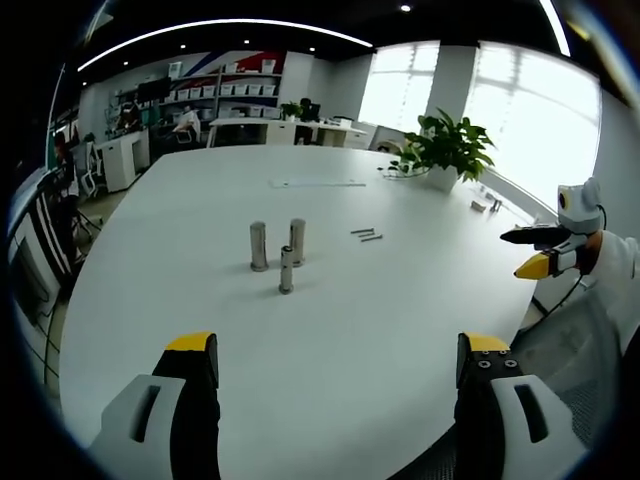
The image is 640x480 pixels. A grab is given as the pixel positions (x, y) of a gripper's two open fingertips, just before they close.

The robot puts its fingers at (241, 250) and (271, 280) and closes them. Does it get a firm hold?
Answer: No

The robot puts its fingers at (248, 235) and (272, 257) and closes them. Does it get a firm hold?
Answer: Yes

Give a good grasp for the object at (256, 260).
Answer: [[246, 234], [273, 258]]

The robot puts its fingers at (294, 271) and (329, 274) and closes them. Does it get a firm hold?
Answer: No

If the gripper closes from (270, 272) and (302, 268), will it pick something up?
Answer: Yes

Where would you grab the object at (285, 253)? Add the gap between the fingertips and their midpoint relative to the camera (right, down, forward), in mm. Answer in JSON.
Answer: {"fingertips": [[277, 278], [294, 263]], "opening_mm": 34, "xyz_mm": [-54, 31, 239]}

